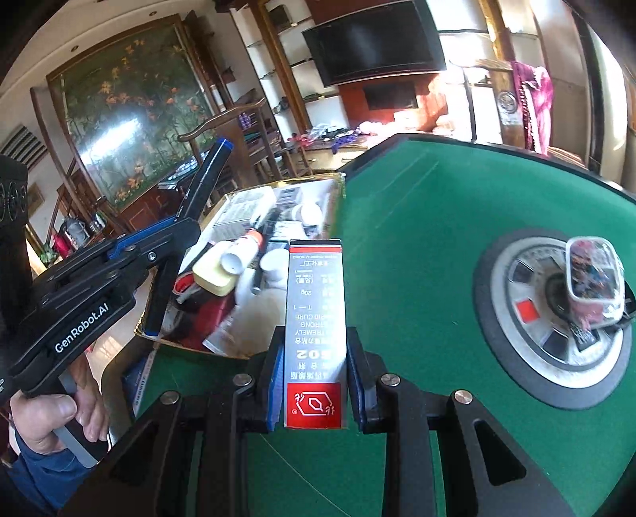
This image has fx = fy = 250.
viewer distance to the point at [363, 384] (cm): 7.8
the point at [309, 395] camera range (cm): 9.5
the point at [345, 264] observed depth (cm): 29.0
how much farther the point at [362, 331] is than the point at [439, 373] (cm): 5.4
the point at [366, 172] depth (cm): 46.5
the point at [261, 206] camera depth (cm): 36.5
